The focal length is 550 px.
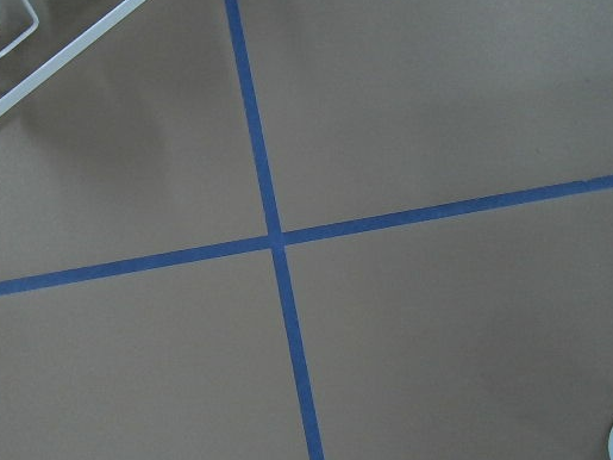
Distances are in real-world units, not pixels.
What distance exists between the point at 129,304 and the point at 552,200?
31.9cm

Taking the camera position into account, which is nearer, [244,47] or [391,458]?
[391,458]

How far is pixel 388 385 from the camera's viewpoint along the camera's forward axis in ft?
1.271

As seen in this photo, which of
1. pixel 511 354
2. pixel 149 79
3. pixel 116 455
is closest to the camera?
pixel 116 455

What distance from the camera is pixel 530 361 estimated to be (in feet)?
1.296

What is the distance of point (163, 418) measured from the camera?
1.234 feet

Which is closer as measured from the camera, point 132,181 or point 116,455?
point 116,455

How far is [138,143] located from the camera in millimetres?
413

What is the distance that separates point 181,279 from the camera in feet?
1.296

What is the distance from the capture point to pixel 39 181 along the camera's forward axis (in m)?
0.404

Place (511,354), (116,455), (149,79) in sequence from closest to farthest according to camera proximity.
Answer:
(116,455) < (511,354) < (149,79)

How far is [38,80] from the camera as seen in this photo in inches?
16.31

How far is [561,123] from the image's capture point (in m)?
0.430

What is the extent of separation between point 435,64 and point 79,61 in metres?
0.272

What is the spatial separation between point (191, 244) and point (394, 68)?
20.5 centimetres

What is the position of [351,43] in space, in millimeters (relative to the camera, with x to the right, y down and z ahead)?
(35, -144, 436)

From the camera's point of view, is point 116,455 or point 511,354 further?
point 511,354

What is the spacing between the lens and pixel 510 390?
0.390m

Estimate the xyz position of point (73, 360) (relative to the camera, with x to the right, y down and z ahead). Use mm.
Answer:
(-164, 92, 381)

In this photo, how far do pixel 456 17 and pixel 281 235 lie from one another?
220 millimetres

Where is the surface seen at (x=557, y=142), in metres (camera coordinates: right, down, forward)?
(0.189, -0.066, 0.427)

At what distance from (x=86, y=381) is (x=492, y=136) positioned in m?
0.346

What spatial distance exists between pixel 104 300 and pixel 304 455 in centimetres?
17.8
